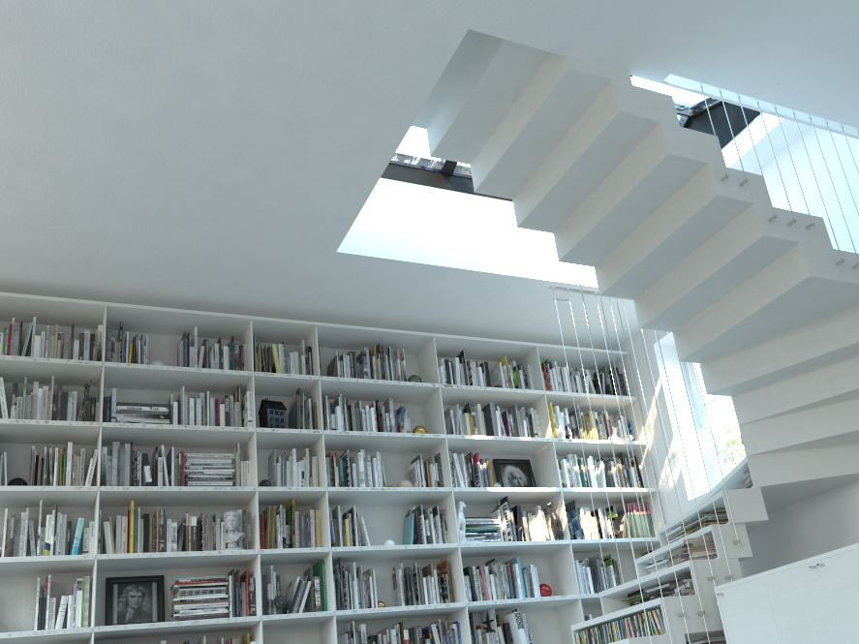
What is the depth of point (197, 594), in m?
4.810
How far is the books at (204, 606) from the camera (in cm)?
479.6
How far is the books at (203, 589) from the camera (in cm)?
482.8
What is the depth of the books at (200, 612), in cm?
479.1
